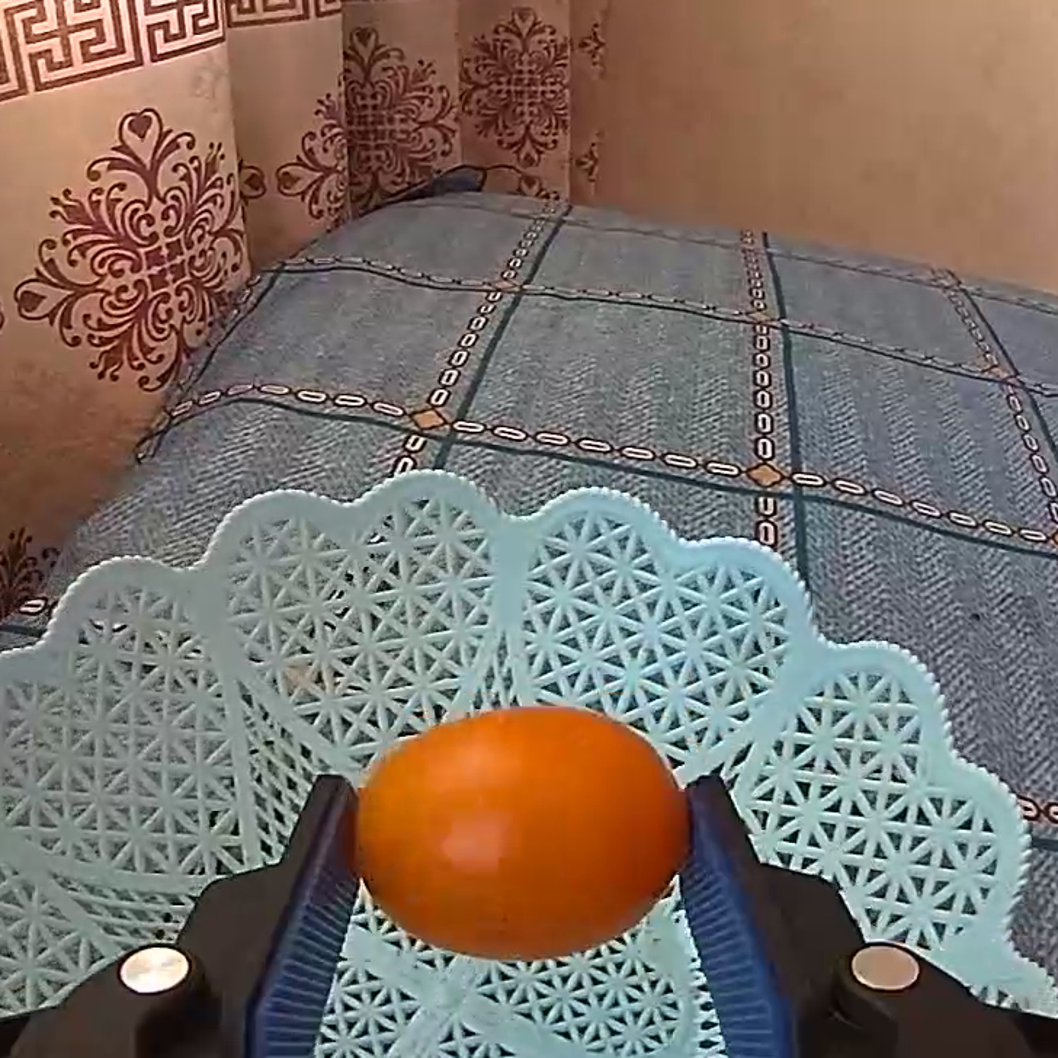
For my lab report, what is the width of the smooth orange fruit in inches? About 1.7 inches
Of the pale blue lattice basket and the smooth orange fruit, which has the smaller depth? The smooth orange fruit
